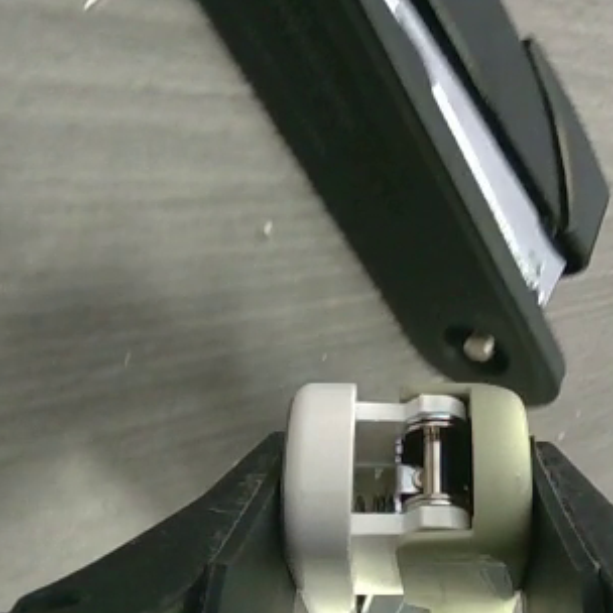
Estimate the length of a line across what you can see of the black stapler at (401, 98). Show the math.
Real span ≈ 5.6 cm
Endpoints: (300, 162), (514, 29)
Apparent span = √((514 - 300)² + (162 - 29)²) = 252 px
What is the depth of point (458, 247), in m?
0.17
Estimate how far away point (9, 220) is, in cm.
13.2
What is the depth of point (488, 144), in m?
0.18
